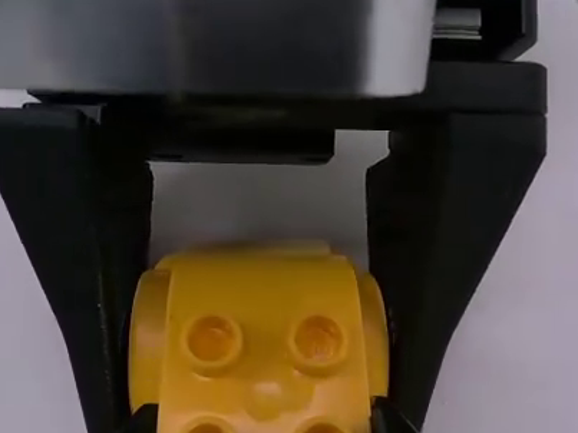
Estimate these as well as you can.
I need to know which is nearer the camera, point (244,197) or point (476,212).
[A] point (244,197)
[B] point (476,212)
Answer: B
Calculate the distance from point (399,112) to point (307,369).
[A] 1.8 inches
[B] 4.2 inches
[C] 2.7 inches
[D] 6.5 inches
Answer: A
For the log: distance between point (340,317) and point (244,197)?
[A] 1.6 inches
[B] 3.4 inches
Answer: B
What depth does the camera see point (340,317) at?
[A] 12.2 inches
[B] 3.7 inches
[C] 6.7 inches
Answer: B
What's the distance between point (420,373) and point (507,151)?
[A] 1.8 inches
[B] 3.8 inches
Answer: A
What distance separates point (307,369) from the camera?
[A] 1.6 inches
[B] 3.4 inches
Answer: B
